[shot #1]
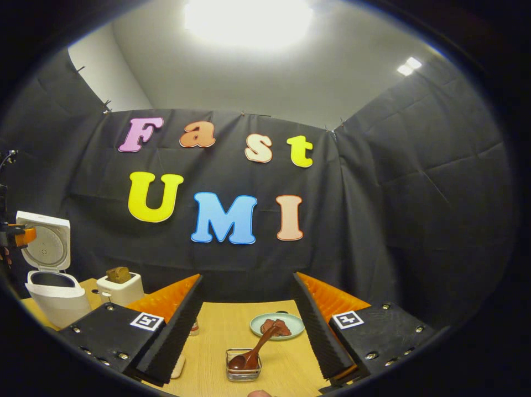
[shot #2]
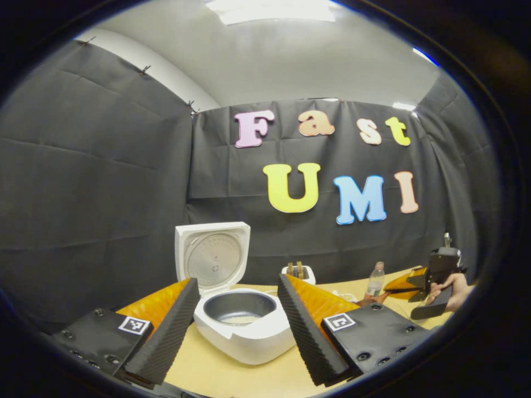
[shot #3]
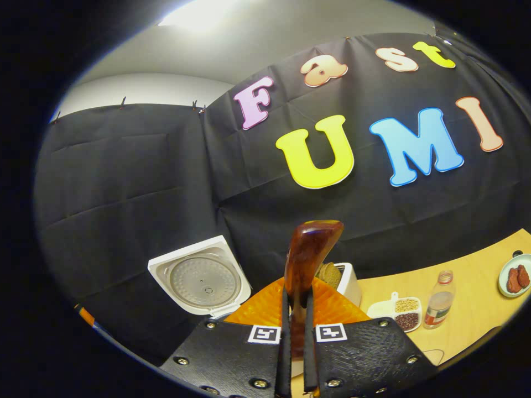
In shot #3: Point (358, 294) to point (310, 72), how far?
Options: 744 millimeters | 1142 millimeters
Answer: 1142 millimeters
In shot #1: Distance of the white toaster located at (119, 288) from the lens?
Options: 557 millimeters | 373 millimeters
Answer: 373 millimeters
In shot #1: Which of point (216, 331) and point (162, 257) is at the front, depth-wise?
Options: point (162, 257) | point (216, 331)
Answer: point (216, 331)
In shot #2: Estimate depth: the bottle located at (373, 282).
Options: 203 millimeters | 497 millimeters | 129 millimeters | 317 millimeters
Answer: 497 millimeters
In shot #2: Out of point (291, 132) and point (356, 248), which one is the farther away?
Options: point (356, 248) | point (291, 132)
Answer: point (291, 132)
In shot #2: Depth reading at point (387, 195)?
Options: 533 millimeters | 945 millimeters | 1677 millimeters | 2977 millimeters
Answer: 945 millimeters
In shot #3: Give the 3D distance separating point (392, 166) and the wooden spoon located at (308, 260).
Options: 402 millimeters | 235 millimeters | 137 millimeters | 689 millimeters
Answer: 689 millimeters
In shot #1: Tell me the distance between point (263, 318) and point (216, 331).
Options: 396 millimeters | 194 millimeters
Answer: 194 millimeters
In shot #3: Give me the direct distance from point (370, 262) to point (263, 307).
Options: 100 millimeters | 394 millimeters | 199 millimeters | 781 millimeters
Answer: 781 millimeters
